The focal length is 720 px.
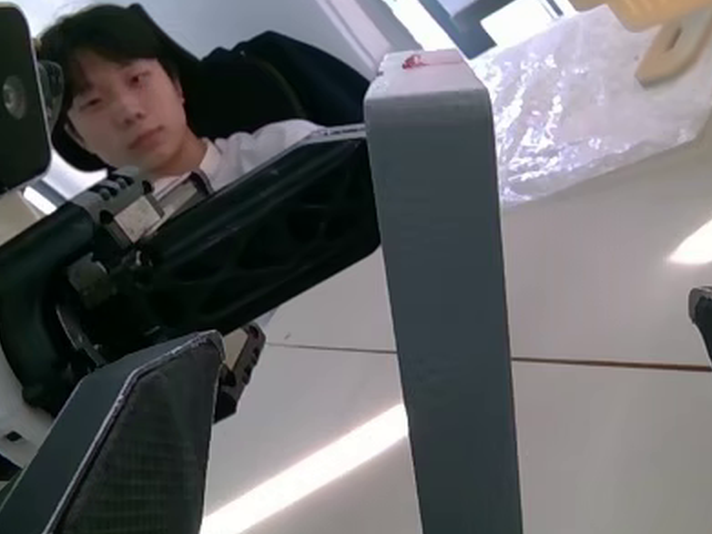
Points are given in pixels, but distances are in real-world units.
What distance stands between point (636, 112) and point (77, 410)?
42.3 centimetres

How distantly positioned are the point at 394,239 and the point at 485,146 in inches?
0.70

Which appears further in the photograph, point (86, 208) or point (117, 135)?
point (117, 135)

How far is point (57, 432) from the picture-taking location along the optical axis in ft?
0.242

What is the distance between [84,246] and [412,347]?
0.087 metres

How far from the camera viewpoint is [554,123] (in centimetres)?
49.6

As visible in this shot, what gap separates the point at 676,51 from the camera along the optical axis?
1.406 feet

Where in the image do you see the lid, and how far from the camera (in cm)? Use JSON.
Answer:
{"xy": [447, 332], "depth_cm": 10.1}

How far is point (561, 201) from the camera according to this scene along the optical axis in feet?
1.390

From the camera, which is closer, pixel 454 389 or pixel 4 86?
pixel 454 389

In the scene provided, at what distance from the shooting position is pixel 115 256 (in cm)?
15.8

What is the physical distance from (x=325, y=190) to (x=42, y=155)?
0.240 ft

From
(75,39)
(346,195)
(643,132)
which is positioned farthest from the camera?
(75,39)

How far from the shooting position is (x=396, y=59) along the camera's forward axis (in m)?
0.118

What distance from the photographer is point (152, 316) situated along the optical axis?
0.165m

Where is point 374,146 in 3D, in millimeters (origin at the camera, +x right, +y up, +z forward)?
(3, 16, 93)

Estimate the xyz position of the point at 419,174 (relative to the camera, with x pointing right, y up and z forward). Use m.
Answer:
(0.009, 0.012, 0.094)

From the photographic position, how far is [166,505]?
0.080 metres
